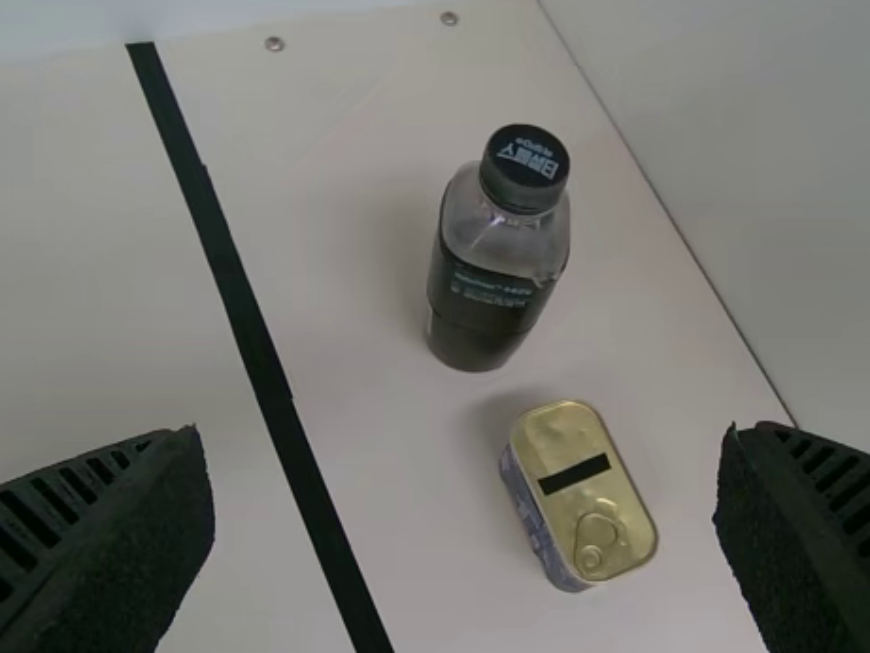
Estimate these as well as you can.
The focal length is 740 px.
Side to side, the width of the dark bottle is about 68mm.
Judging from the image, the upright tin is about 99mm long.
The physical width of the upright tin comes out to 64mm.
